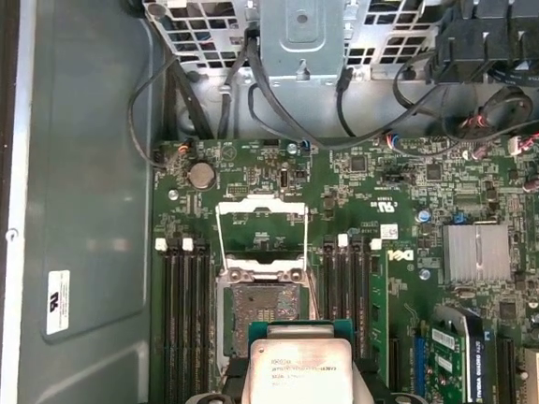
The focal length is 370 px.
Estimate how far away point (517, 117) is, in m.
0.284
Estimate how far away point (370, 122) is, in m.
0.306
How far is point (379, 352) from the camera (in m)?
0.257
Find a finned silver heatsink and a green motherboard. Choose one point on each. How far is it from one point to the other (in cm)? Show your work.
Finned silver heatsink: at (476, 248), depth ≈ 27.3 cm
Green motherboard: at (383, 215), depth ≈ 28.7 cm
Gap in the image plane ≈ 7.1 cm
Depth gap = 28.7 - 27.3 = 1.4 cm
Straight-line distance = √(gap in the image plane² + depth gap²) = √(7.1² + 1.4²) = 7.2 cm
